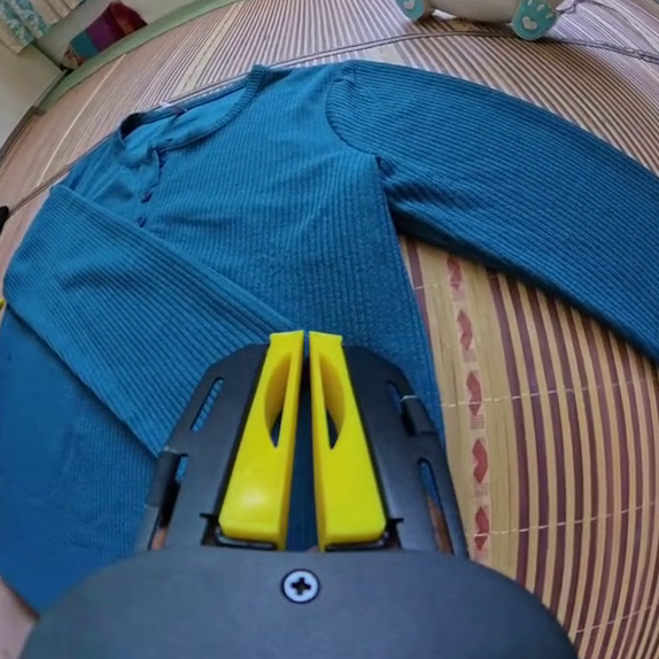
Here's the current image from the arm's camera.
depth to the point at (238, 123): 13.8 inches
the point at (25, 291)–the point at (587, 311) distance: 25.5 inches
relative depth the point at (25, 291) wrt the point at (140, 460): 4.4 inches
